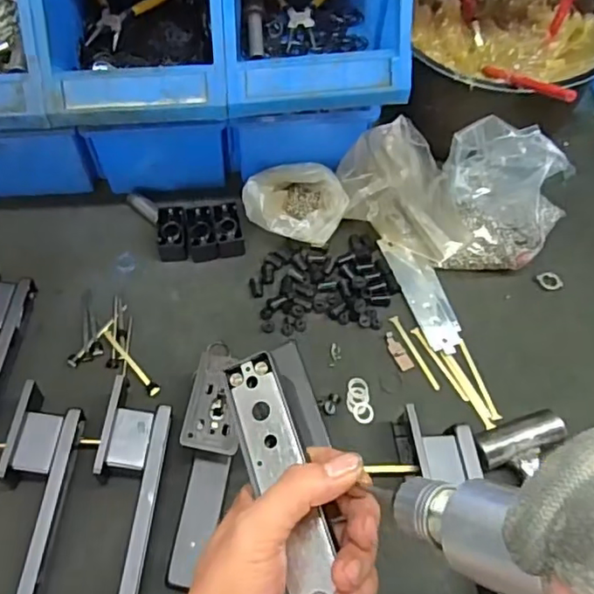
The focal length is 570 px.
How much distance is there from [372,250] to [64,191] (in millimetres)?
361

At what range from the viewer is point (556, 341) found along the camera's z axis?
22.65 inches

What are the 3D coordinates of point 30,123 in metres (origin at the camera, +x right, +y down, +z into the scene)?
(-0.230, -0.150, 0.466)

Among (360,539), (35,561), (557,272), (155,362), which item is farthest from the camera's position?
(557,272)

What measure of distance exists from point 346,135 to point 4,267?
39.9 cm

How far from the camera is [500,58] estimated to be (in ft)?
2.130

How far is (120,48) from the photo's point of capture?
1.738 ft

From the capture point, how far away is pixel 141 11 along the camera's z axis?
544 mm

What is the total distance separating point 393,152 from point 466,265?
0.147 metres

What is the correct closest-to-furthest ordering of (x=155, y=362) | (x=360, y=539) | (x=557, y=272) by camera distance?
(x=360, y=539)
(x=155, y=362)
(x=557, y=272)

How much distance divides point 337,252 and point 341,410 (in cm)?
17.2

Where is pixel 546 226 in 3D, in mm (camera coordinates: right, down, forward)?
(255, -74, 615)

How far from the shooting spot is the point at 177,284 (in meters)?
0.595

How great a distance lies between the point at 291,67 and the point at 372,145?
0.149 metres

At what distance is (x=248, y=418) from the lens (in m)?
0.336

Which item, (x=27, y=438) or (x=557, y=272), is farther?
(x=557, y=272)

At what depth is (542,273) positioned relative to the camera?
61.3 centimetres

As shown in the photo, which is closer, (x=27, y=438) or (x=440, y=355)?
(x=27, y=438)

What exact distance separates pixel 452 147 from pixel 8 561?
0.559 m

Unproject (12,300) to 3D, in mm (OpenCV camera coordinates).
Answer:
(-286, 4, 547)

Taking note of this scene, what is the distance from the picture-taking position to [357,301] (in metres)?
0.578

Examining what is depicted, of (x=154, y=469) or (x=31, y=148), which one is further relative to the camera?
(x=31, y=148)

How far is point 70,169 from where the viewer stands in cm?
61.4
